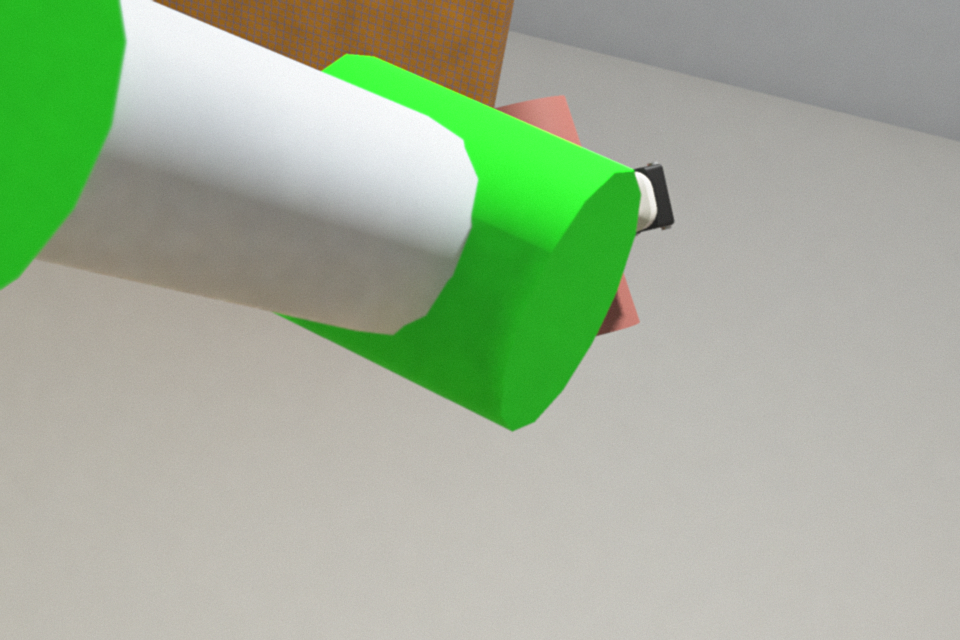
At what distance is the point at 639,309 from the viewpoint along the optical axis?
8.475ft

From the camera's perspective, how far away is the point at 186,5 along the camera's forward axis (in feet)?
7.902

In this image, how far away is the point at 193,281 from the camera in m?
0.429

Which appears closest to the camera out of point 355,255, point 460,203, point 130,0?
point 130,0

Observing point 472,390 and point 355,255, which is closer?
point 355,255

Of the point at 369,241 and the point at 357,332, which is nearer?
the point at 369,241

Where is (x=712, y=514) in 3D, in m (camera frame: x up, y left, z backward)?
(-0.248, -0.297, -2.261)

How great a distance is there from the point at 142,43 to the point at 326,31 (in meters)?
2.001

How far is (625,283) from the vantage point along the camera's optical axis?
792mm

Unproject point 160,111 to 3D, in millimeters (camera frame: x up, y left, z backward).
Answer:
(45, 69, -384)

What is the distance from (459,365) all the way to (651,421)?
1.907 metres

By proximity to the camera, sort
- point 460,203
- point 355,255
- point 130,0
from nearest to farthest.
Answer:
point 130,0
point 355,255
point 460,203

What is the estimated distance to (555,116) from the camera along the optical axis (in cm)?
78.0

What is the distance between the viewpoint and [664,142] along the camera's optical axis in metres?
2.963

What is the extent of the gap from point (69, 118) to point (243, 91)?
0.063 metres

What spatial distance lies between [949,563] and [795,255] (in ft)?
2.150

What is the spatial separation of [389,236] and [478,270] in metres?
0.036

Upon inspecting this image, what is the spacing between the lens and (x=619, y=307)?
779 millimetres

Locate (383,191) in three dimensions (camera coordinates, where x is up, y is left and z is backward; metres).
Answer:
(0.033, 0.025, -0.455)

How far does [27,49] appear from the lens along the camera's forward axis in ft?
1.091

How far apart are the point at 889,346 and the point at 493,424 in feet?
2.144

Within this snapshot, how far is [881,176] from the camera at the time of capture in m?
2.986

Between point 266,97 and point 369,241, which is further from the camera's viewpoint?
point 369,241
